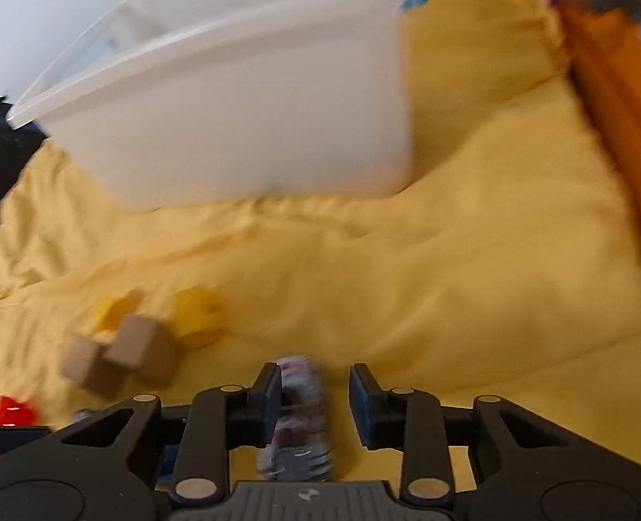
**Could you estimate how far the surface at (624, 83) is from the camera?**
Roughly 17.9 cm from the viewpoint.

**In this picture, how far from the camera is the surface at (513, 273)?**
Looks like 17.6 cm.

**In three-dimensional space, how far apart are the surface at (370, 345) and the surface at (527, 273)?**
Just about 8.4 cm.

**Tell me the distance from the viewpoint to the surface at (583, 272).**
Roughly 16.1 cm from the viewpoint.

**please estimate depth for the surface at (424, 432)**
The surface at (424, 432) sits about 7.6 cm away.

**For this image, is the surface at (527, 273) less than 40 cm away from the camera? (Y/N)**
Y.

